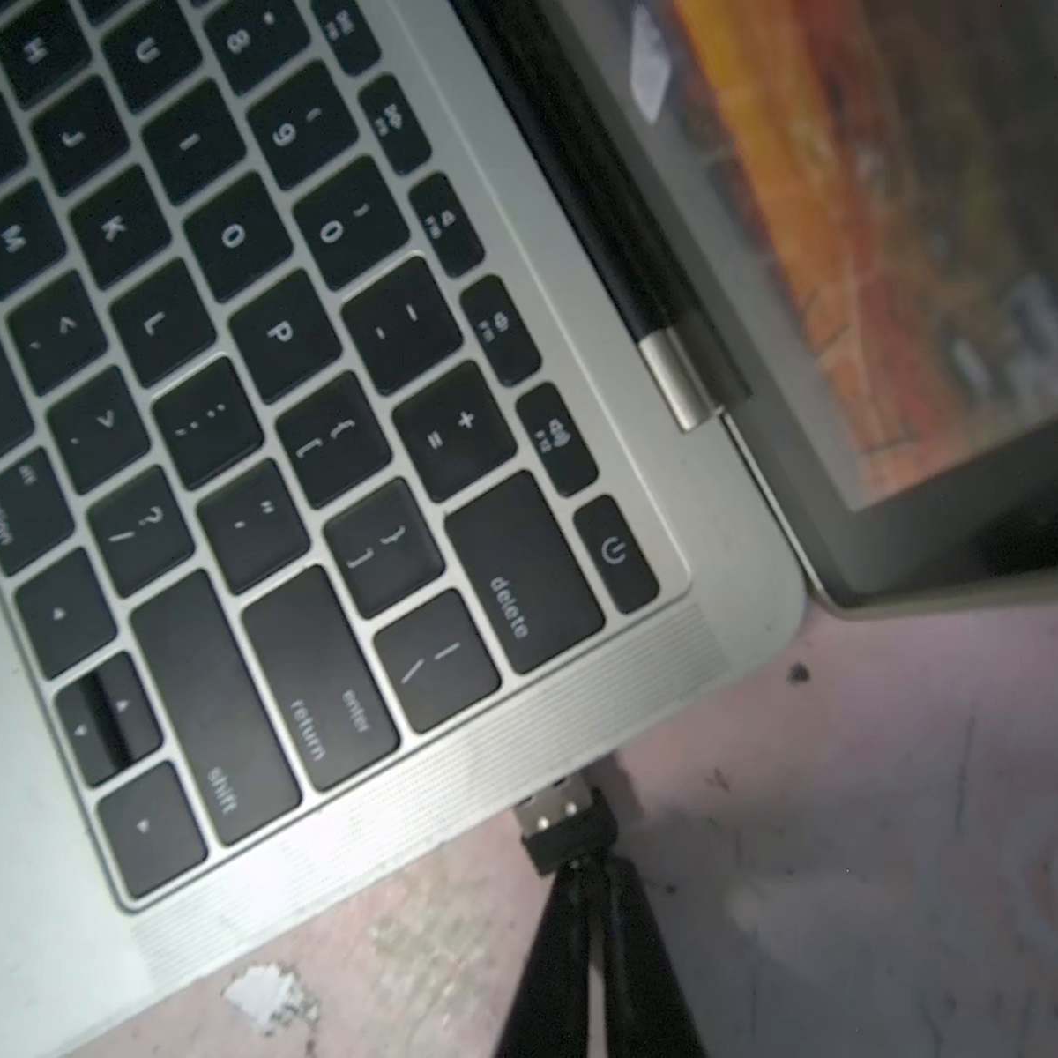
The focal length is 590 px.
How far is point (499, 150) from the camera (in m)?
0.098
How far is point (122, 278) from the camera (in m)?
0.103
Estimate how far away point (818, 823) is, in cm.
9.4
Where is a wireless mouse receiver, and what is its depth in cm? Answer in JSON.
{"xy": [567, 820], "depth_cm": 9.6}
